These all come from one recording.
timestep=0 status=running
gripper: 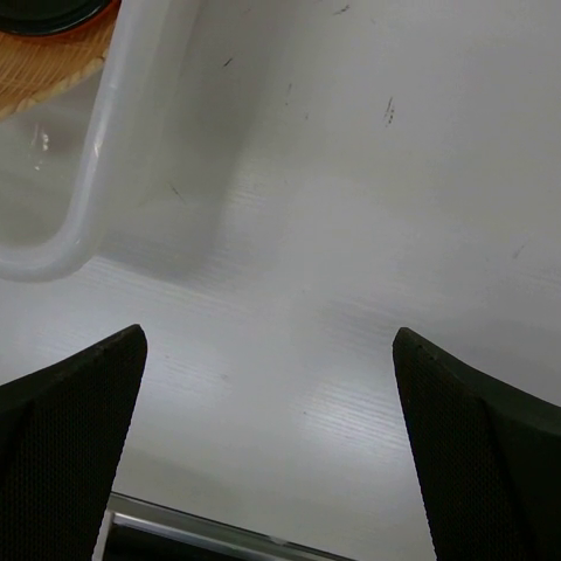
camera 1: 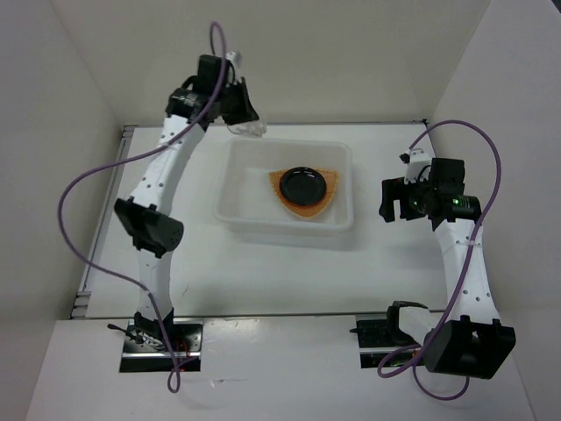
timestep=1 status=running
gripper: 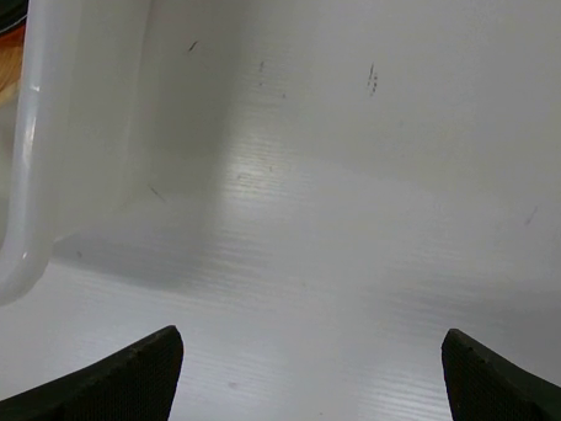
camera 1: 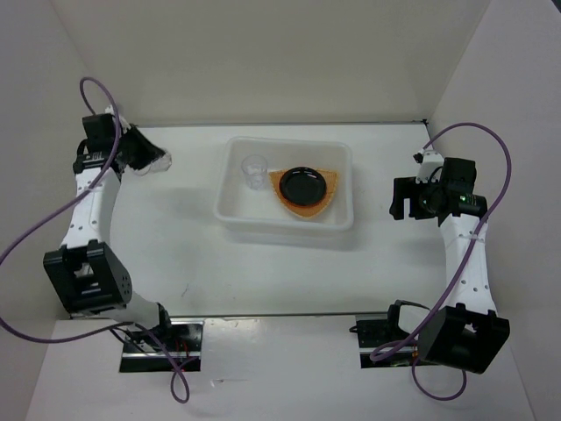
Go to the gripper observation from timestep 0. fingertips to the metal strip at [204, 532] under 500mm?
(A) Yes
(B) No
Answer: A
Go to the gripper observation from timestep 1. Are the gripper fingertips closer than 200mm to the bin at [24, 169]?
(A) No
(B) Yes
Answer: B
